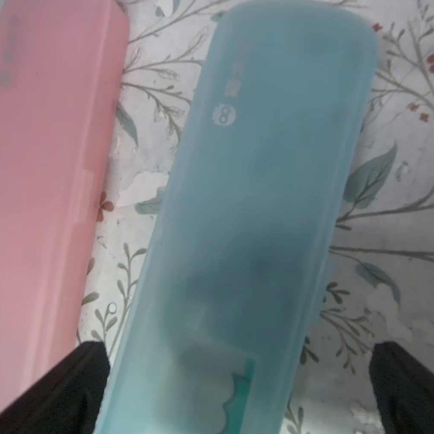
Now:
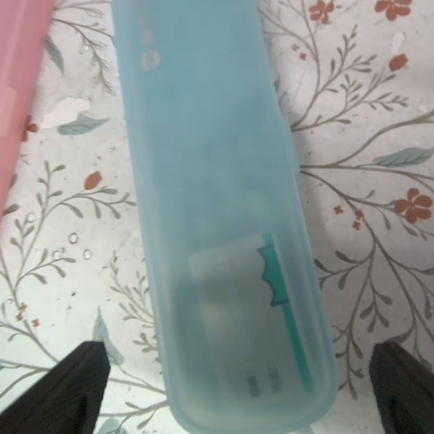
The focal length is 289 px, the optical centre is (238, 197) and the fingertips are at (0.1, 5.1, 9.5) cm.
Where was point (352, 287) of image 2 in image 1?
out of view
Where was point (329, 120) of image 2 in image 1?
out of view
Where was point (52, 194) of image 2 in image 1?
[133, 282]
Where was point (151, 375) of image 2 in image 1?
out of view
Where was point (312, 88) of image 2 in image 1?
out of view
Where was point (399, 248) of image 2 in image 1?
out of view
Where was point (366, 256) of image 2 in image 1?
out of view
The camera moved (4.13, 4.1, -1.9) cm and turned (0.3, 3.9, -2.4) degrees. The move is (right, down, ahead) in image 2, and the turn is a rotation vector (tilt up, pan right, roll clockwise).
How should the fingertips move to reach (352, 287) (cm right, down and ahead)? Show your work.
In image 1: out of view, so can't triangulate
Depth ~ 13.6 cm
Right of the camera ~ 5.4 cm
Down from the camera ~ 3.9 cm
From the fingertips = (right, down, depth) - fingertips = (5.4, 3.9, 13.6) - (0.1, 5.1, 9.5) = (5.3, -1.2, 4.1) cm
Would closing now pinch that exact spot? no
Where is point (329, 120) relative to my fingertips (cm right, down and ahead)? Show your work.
In image 1: out of view, so can't triangulate
Depth ~ 14.8 cm
Right of the camera ~ 4.7 cm
Down from the camera ~ -3.7 cm
From the fingertips = (right, down, depth) - fingertips = (4.7, -3.7, 14.8) - (0.1, 5.1, 9.5) = (4.6, -8.8, 5.3) cm
Would closing now pinch that exact spot? no
